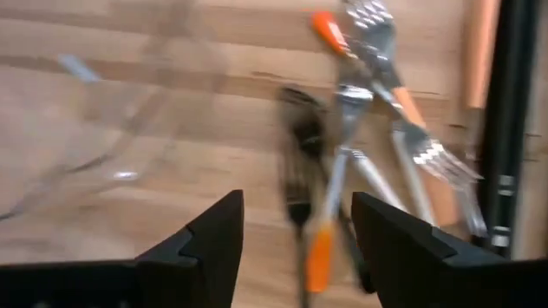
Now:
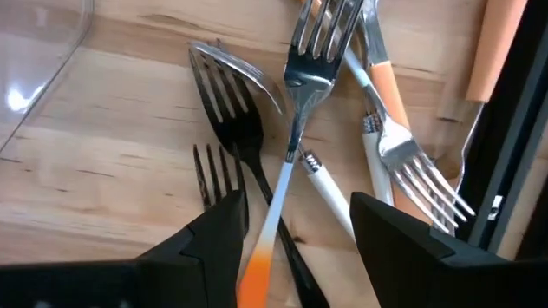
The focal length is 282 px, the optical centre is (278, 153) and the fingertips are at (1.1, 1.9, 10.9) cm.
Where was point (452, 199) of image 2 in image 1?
[466, 174]
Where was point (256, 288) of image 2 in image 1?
[321, 261]
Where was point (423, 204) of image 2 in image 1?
[443, 178]
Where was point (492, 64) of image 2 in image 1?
[480, 82]
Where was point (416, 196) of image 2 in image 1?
[438, 176]
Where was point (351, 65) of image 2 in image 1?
[379, 92]
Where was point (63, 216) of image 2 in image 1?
[192, 200]
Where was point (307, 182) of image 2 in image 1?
[356, 172]
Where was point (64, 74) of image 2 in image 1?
[203, 108]
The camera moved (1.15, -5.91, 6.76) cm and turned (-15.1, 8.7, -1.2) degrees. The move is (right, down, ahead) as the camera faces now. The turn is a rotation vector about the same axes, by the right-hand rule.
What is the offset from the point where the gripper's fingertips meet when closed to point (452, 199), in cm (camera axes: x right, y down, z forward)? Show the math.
Same point in image 1: (466, 174)
Lens distortion: small
With the camera's turn undone = (466, 174) rotated by (15.1, -8.7, 1.2) degrees = (412, 103)
Shift in y = 103 - 199 = -96 px
Pixels from centre = 103 - 153 = -50 px
Depth = (focal length * move down - pixels from centre * move ahead) / shift = (282 * (-5.91) - (-50) * 6.76) / (-96) = (-1666.62 - (-338)) / (-96) = -1328.62 / (-96) = 13.8 cm
Right of the camera = (x - centre x) * depth / focal length = (452 - 278) * 13.8 / 282 = 8.5 cm
Down from the camera = (y - centre y) * depth / focal length = (199 - 153) * 13.8 / 282 = 2.3 cm
From the fingertips = (right, down, depth) - fingertips = (8.5, 2.3, 13.8) - (1.1, 1.9, 10.9) = (7.4, 0.4, 2.9) cm
Between the fingers? no
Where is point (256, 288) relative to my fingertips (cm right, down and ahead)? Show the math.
Same point in image 1: (321, 261)
Lens distortion: small
With the camera's turn undone = (321, 261) rotated by (15.1, -8.7, 1.2) degrees = (275, 182)
Shift in y = 182 - 288 = -106 px
Pixels from centre = 182 - 153 = 29 px
Depth = (focal length * move down - pixels from centre * move ahead) / shift = (282 * (-5.91) - 29 * 6.76) / (-106) = (-1666.62 - 196.04) / (-106) = -1862.66 / (-106) = 17.6 cm
Right of the camera = (x - centre x) * depth / focal length = (256 - 278) * 17.6 / 282 = -1.4 cm
Down from the camera = (y - centre y) * depth / focal length = (288 - 153) * 17.6 / 282 = 8.4 cm
From the fingertips = (right, down, depth) - fingertips = (-1.4, 8.4, 17.6) - (1.1, 1.9, 10.9) = (-2.5, 6.5, 6.7) cm
Between the fingers? no
